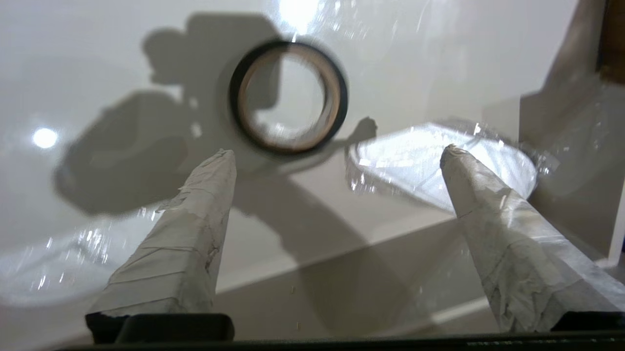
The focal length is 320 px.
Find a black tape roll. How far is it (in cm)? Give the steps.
Pixel: (272, 49)
Opposite edges: (229, 97), (347, 97)
Span in pixels = 347 - 229 = 118 px
Physical span ≈ 13.0 cm
Distance from the camera = focal length * physical span / span in pixels = 320 * 13.0 / 118 = 35.3 cm
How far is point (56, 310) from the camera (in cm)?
44.3
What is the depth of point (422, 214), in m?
0.464
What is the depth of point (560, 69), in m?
0.357
